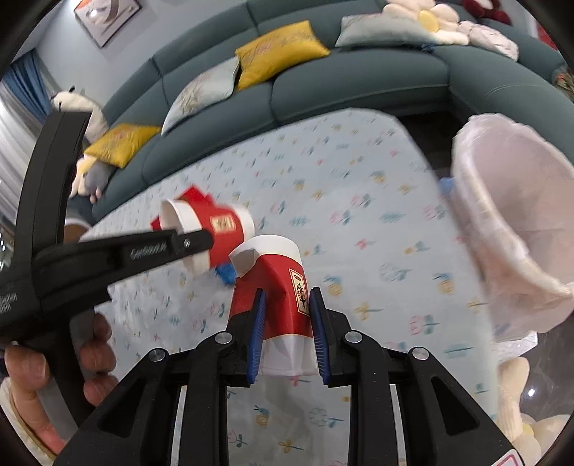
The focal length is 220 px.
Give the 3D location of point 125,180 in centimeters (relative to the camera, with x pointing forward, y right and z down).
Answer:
(91.6, -86.4, -31.9)

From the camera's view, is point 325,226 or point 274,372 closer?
point 274,372

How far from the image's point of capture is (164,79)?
99.8 cm

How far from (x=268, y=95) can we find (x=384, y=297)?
0.797 meters

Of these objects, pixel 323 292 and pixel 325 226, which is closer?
pixel 323 292

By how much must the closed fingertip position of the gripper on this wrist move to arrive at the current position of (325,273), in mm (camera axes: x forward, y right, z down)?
(66, 32, -7)

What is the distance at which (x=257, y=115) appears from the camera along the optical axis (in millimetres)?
695

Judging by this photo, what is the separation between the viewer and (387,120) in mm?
280

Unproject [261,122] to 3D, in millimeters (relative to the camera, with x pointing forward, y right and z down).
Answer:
(705, -94, -421)

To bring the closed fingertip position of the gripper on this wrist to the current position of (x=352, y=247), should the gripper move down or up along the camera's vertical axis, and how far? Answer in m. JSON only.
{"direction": "up", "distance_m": 0.030}

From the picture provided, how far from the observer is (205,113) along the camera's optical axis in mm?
774

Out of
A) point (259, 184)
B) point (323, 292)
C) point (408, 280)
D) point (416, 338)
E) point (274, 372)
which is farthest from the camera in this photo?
point (259, 184)

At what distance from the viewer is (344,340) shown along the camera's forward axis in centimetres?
7.6

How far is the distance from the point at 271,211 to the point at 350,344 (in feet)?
0.680

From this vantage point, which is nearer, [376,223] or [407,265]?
[407,265]

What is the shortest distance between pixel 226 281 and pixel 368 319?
5.68 inches

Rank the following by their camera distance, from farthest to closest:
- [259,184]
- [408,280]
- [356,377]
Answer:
[259,184], [408,280], [356,377]

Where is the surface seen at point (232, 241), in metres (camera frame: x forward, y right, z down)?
(0.197, -0.050, 0.000)

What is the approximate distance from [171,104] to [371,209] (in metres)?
1.470

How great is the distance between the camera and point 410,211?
0.191 meters

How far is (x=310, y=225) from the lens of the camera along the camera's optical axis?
0.229 m

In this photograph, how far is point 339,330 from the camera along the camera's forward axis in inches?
3.35

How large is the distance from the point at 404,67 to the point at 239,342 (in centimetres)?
86.9

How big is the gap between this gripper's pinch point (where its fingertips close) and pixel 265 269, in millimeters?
25

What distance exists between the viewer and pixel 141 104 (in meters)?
1.079

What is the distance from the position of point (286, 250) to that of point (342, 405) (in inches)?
4.92

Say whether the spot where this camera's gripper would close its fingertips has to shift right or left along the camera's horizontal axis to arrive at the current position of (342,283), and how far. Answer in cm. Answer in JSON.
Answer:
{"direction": "right", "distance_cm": 4.5}
